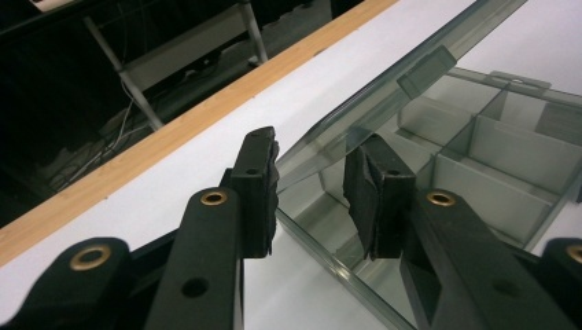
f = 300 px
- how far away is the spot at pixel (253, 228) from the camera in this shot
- Roughly 8.4 cm.
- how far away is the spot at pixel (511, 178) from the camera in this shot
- Roughly 21.4 cm.
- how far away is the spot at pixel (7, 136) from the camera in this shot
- Roughly 146.5 cm.
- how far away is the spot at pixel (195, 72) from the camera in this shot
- Roughly 209.9 cm.
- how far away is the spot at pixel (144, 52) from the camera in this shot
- Roughly 160.9 cm.
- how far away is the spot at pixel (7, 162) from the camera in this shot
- Roughly 108.5 cm.
